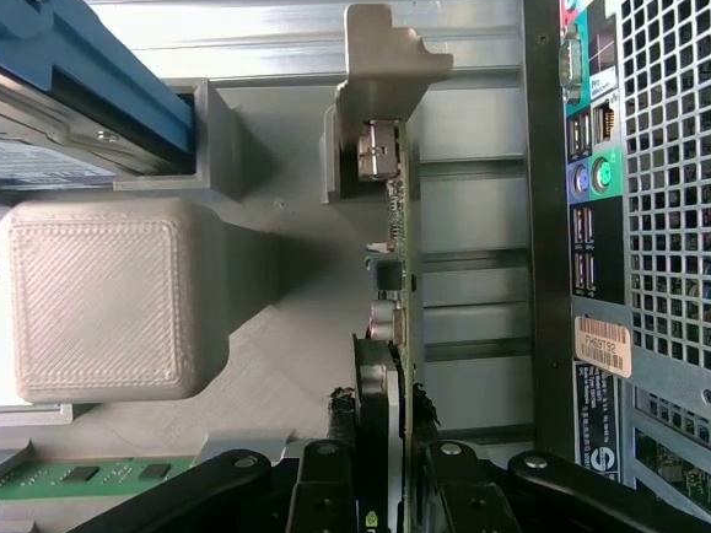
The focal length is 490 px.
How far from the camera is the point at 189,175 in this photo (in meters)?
0.167

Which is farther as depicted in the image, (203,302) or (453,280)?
(453,280)

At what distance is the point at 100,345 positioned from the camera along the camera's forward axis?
0.066m

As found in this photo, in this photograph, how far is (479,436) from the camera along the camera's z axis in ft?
0.701

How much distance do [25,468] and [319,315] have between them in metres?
0.136

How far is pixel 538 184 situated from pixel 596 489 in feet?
0.434

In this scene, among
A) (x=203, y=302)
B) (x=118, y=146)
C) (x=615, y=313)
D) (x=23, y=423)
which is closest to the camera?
(x=203, y=302)

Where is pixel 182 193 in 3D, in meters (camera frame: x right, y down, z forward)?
(-0.063, -0.026, 0.175)

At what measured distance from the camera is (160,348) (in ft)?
0.217

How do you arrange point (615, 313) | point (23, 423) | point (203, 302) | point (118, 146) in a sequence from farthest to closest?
point (23, 423), point (615, 313), point (118, 146), point (203, 302)

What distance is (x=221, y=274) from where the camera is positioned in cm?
7.8

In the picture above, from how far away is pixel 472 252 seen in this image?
0.695ft

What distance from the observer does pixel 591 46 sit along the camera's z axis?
0.170 m

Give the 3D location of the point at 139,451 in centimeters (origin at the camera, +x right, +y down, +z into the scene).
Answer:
(-9.3, 7.9, 20.6)

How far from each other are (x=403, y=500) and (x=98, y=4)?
22.7 cm

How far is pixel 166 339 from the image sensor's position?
6.6 cm

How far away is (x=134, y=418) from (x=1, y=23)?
0.172 m

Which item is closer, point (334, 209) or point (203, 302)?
point (203, 302)

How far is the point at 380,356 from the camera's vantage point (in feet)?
0.460

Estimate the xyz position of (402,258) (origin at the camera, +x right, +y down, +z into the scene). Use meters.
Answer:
(0.013, -0.002, 0.137)

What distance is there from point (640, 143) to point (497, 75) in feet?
0.264

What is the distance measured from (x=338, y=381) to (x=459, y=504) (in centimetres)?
12.8

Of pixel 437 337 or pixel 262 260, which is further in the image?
pixel 437 337
